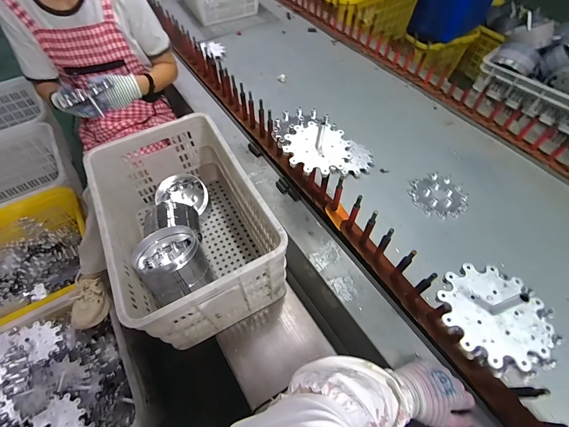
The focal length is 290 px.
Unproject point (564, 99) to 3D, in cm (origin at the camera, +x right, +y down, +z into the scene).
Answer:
(99.0, -40.4, 106.7)

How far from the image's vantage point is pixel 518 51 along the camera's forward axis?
1120 millimetres

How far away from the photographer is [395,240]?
0.733 meters

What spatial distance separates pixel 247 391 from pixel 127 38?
1055 millimetres

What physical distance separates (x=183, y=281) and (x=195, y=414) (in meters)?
1.068

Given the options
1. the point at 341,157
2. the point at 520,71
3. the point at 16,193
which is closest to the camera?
the point at 341,157

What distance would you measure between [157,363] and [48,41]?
1.319 m

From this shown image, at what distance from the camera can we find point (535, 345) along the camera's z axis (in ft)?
1.320

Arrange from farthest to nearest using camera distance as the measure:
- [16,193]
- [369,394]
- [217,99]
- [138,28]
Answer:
1. [16,193]
2. [217,99]
3. [138,28]
4. [369,394]

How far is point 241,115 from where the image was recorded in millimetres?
954

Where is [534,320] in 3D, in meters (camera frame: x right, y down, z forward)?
(0.353, 0.153, 0.419)

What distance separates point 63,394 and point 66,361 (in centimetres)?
9.7

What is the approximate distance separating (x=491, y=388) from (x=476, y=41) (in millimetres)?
2391

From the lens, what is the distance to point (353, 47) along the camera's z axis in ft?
4.034

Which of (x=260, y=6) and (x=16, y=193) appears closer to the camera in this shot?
(x=260, y=6)

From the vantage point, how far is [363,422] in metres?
0.329

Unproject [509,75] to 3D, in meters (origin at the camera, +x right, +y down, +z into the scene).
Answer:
(0.887, -0.543, 1.182)

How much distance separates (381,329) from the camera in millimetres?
610

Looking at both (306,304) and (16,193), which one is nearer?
(306,304)

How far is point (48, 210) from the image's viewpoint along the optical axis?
56.68 inches

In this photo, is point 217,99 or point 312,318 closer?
point 312,318

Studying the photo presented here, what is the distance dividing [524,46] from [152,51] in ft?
4.317

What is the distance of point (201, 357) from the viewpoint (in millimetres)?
1490
